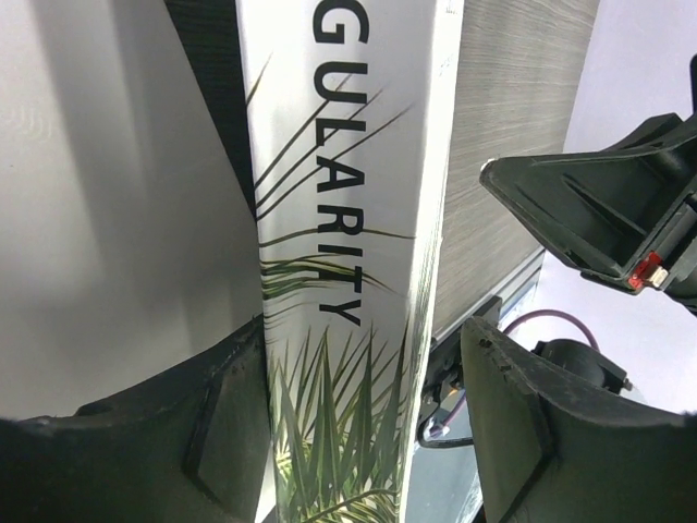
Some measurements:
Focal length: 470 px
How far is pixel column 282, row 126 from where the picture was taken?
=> 87 millimetres
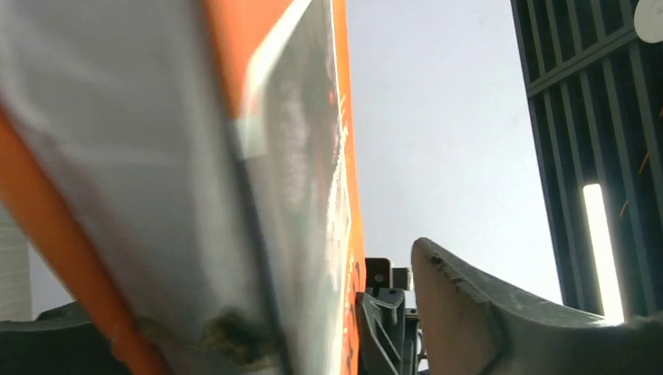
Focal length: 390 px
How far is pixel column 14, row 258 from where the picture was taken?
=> 574 millimetres
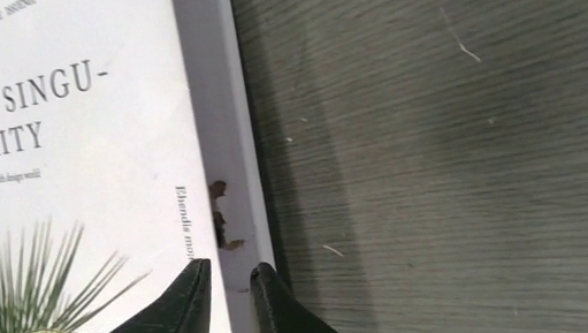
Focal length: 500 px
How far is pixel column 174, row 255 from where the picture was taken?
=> 190 millimetres
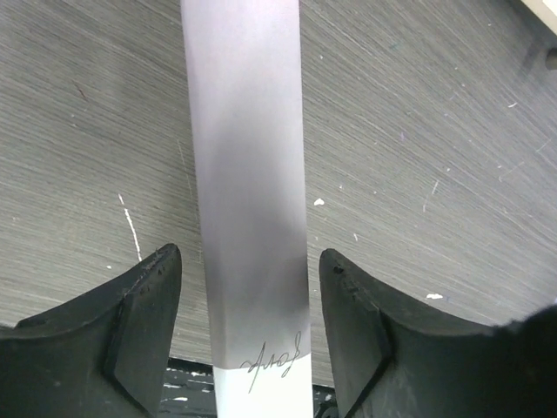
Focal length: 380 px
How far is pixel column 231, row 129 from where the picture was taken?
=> 123 millimetres
